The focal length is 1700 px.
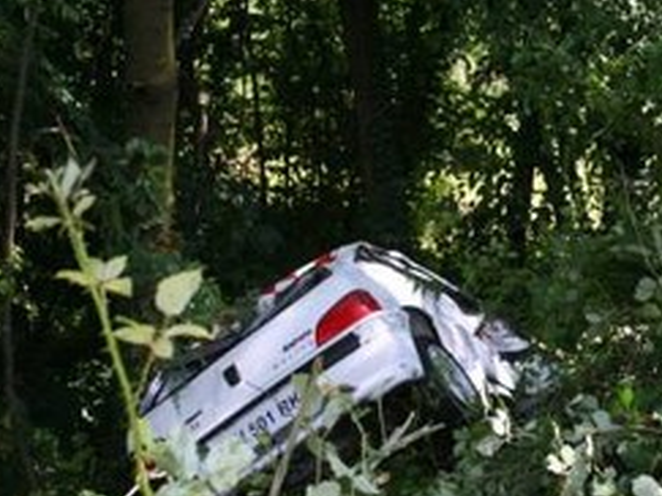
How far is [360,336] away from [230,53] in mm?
6396

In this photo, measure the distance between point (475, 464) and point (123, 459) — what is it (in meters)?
6.10

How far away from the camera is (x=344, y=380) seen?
6775mm

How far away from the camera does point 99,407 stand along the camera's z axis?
10721 millimetres

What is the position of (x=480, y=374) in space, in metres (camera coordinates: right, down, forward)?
(0.60, 0.51, 6.75)

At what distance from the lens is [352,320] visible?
24.0ft

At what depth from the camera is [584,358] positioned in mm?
4100

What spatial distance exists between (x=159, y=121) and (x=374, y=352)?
286 cm

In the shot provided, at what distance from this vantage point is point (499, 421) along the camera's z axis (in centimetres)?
376

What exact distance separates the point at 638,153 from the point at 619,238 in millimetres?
1033

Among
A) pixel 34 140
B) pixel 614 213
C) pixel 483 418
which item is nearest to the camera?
pixel 483 418

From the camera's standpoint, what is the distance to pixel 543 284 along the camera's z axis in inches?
176

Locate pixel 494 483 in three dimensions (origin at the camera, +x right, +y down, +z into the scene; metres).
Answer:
(0.35, 0.50, 3.59)

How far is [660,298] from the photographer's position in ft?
12.7

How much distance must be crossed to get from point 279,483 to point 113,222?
6.07 metres

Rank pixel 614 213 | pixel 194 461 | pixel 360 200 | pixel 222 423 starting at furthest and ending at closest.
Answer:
pixel 360 200 → pixel 222 423 → pixel 614 213 → pixel 194 461

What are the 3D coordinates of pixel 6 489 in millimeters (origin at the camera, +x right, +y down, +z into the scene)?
(-1678, 1256, 9137)

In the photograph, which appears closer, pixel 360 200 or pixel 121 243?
pixel 121 243

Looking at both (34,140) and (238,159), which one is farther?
(238,159)

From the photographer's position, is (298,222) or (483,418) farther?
(298,222)

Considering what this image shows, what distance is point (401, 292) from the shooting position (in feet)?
24.8

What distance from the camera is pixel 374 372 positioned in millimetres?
7047

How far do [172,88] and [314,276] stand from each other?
6.78 feet
